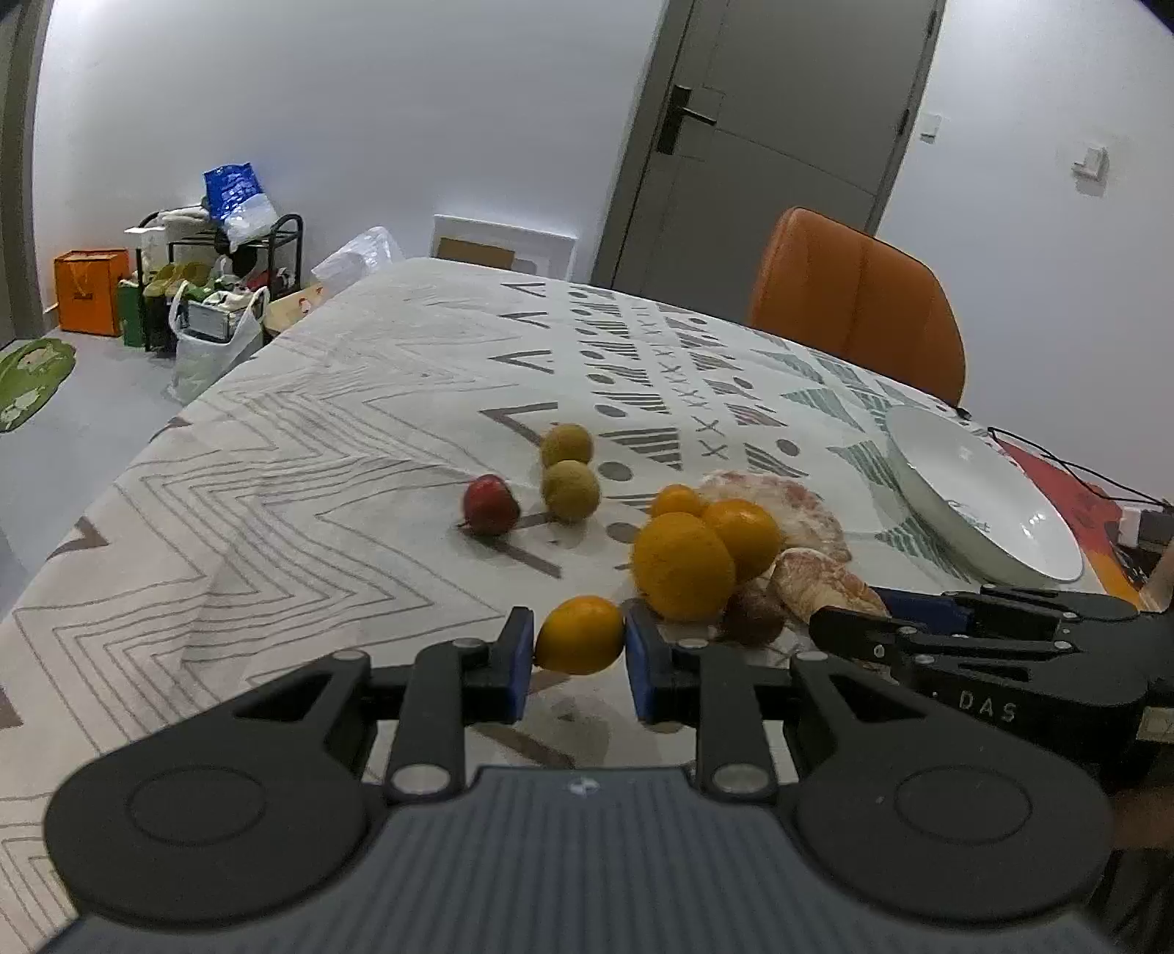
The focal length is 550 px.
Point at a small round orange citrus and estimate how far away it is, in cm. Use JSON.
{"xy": [748, 531], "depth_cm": 22.4}
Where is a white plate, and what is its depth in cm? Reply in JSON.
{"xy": [972, 494], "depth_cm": 37.7}
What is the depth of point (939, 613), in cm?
19.6
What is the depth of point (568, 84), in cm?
129.5
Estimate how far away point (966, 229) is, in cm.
109.4
